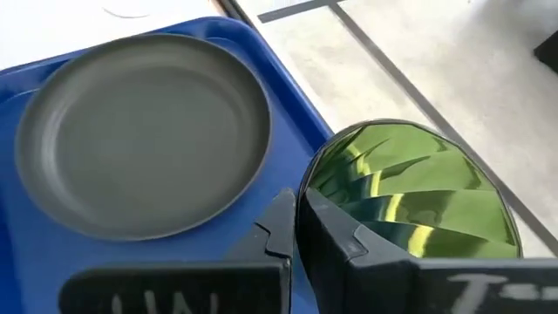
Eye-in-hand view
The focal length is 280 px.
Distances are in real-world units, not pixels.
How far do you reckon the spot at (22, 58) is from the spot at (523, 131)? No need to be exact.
1861 mm
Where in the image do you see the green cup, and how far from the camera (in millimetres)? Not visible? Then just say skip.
(408, 200), 137 mm
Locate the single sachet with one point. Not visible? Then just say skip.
skip
